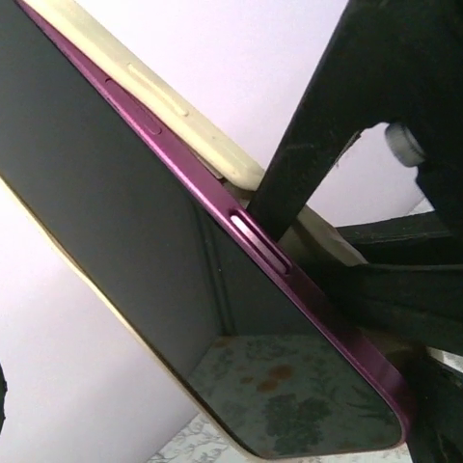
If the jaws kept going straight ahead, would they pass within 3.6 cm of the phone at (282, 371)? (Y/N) Y.
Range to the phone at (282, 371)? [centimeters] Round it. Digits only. 10
